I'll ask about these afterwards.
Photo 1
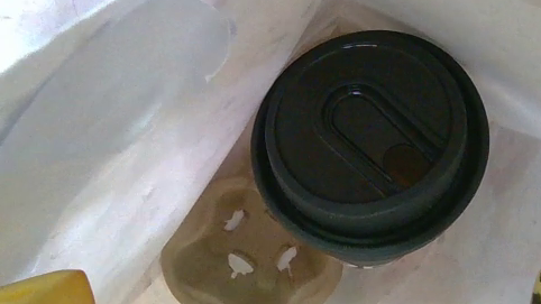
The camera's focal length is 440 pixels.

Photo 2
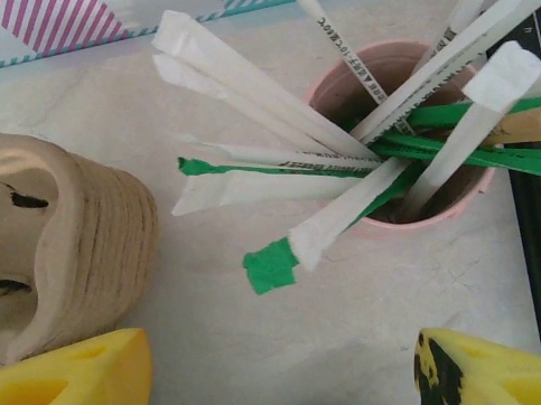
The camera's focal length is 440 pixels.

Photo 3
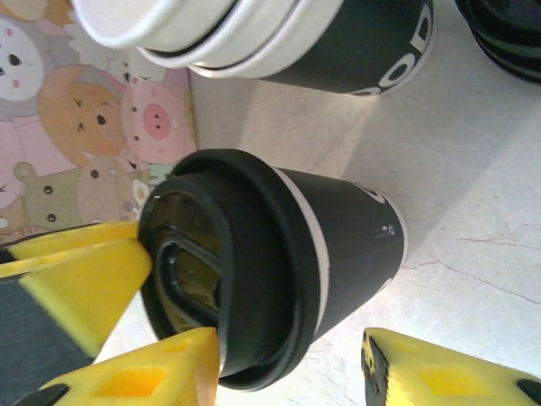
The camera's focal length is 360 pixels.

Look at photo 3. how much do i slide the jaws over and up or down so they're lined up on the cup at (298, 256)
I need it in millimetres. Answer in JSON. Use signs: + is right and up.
{"right_mm": 3, "up_mm": 16}
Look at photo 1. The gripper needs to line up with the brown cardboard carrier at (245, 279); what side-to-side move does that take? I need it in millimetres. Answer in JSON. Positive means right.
{"right_mm": -43}
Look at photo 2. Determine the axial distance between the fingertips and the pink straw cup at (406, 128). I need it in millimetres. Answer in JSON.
{"value_mm": 170}
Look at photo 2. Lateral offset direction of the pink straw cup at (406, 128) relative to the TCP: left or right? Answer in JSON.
{"value": "right"}
